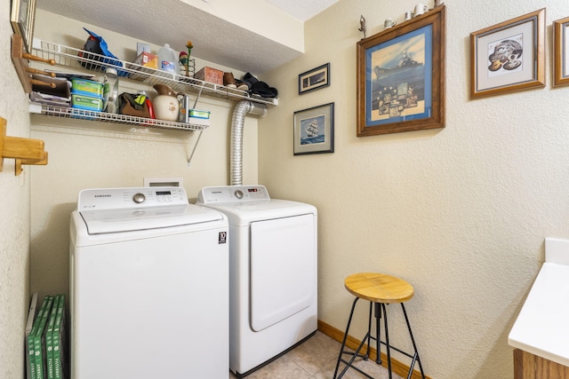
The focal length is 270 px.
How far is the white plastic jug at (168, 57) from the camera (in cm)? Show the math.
Opposite edges: (166, 43), (170, 73)
True size ≈ 21.5 cm
Apparent size = √((170 - 166)² + (73 - 43)²) = 30 px
Depth = focal length × true size / apparent size = 270 × 21.5 / 30 = 193.5 cm
